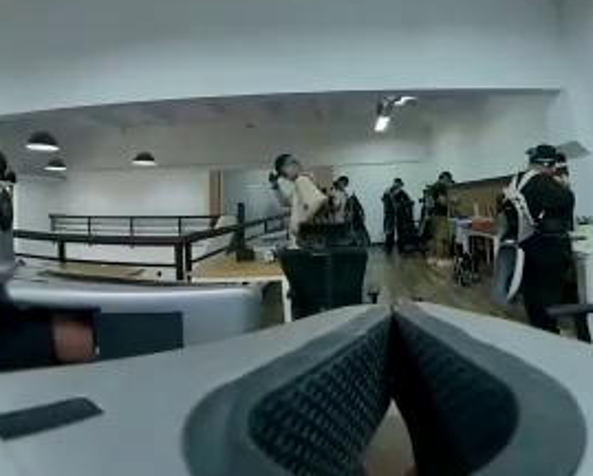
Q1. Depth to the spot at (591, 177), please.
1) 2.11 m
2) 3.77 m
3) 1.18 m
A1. 1)

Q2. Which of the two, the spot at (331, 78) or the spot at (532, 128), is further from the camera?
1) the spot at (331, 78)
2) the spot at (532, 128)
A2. 2)

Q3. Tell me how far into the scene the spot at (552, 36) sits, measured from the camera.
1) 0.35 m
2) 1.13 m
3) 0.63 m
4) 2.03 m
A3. 4)

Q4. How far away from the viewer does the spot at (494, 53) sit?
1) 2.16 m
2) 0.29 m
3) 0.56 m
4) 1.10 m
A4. 1)

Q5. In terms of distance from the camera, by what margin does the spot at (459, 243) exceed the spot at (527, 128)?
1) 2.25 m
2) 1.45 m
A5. 2)

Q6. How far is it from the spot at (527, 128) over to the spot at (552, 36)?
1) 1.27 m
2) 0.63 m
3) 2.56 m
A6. 1)

